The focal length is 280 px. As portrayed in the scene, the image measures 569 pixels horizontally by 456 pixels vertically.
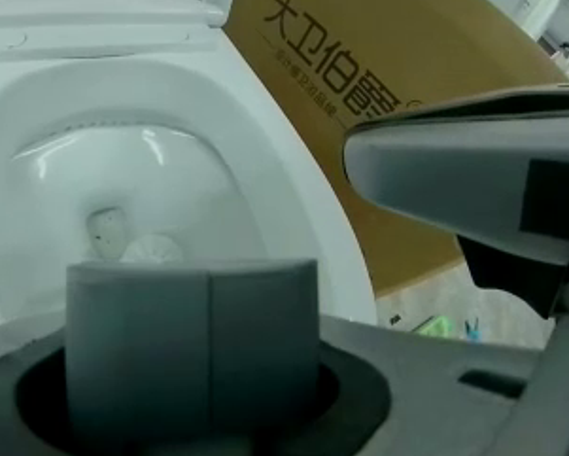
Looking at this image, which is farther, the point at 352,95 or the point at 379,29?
the point at 352,95

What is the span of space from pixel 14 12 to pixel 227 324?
1.100 feet

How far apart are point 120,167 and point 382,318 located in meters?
0.840

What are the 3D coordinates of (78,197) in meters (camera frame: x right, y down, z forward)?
(-0.275, -0.032, 0.320)

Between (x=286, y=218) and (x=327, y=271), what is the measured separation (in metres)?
0.065

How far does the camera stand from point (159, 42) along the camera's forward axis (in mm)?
257

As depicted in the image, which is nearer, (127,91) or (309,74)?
(127,91)

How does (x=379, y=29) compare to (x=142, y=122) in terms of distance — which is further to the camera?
(x=379, y=29)

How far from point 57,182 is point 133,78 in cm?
16.9

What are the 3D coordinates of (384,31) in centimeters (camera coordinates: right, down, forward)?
(18.3, -29.5, 41.2)

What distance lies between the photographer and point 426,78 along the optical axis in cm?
40.8

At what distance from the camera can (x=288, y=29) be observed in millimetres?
513

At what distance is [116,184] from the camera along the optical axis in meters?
0.359

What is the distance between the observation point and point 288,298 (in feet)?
0.251

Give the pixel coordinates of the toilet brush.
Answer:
(148, 245)

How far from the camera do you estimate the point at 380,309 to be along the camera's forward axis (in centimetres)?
91.5

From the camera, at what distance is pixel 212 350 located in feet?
0.222

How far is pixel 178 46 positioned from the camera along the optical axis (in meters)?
0.275
